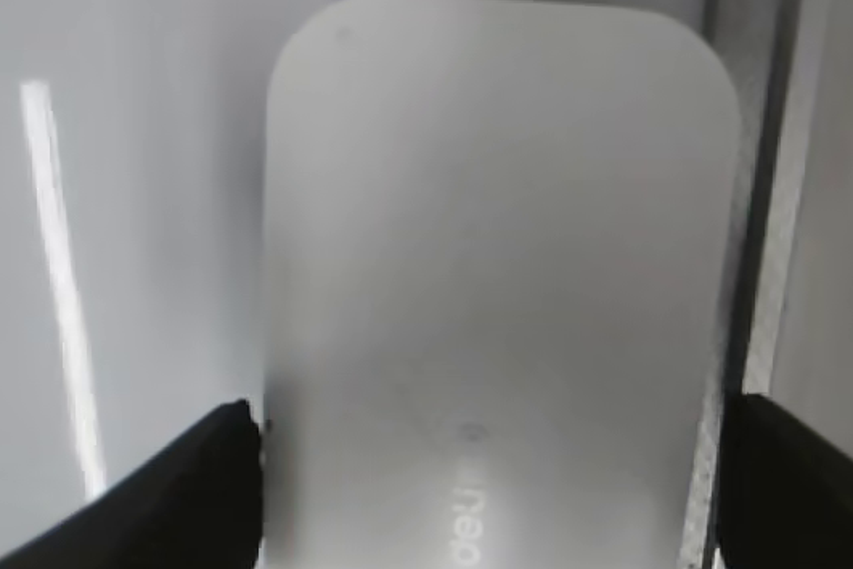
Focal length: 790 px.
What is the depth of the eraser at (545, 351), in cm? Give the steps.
True span: about 6.4 cm
Edges: (269, 345), (712, 356)
Span in the image = sqrt((712 - 269)^2 + (356 - 345)^2) = 443 px
Distance = focal length * true span / span in the image = 790 * 6.4 / 443 = 11.4 cm
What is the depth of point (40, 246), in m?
0.152
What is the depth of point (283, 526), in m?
0.118
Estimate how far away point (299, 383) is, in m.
0.113
